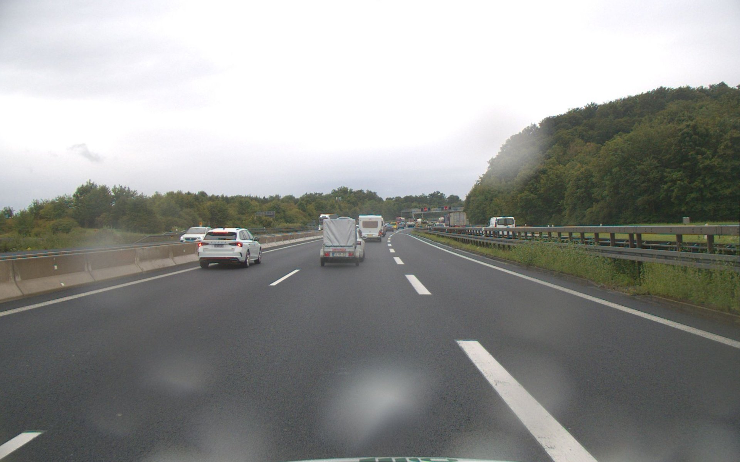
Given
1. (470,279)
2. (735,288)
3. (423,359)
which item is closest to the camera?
(423,359)

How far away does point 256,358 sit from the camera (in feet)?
24.1

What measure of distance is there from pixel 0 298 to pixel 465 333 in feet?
31.3

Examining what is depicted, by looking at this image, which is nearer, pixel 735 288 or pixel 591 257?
pixel 735 288

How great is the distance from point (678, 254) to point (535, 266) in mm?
10035

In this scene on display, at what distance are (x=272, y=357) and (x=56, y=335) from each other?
3623mm

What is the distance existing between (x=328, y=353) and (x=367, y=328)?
6.39 ft

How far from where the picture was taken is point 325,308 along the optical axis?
11.8 meters

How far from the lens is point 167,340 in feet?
27.7

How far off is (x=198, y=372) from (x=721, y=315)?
364 inches

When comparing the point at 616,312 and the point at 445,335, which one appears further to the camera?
the point at 616,312

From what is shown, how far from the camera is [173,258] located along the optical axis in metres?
24.0

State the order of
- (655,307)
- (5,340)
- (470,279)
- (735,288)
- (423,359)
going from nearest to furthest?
(423,359), (5,340), (735,288), (655,307), (470,279)

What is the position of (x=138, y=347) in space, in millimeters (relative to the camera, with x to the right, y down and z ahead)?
(-3034, 1462, 7968)

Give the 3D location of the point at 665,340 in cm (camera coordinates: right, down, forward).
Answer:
(401, 149, 862)

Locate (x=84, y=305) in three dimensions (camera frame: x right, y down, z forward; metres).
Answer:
(-5.85, 1.49, 12.48)

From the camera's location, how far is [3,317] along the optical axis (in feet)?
35.7

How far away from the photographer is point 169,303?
41.0 ft

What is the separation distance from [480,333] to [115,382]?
5.00m

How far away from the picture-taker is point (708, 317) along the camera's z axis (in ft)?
37.5

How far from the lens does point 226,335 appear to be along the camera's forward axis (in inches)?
349

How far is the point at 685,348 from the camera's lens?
807cm

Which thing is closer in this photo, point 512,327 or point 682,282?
point 512,327
